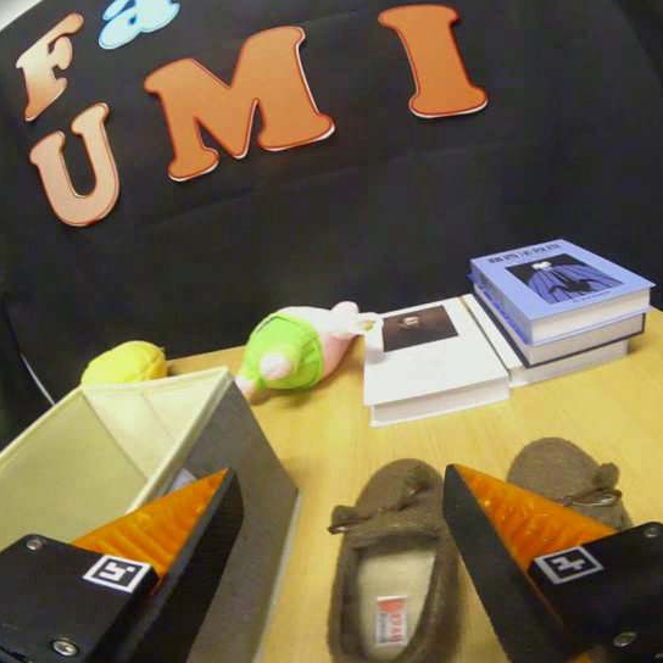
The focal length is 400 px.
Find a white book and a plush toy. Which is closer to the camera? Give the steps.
White book: pixel (434, 373), depth ≈ 43.3 cm
Plush toy: pixel (299, 343), depth ≈ 48.0 cm
Depths: 43.3 < 48.0
Closer to the camera: white book
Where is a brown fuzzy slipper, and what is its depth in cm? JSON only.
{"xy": [396, 568], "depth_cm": 22.6}
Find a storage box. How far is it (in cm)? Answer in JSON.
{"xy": [126, 440], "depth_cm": 35.2}
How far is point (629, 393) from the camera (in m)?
0.33
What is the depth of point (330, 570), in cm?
24.8
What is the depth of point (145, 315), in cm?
86.7
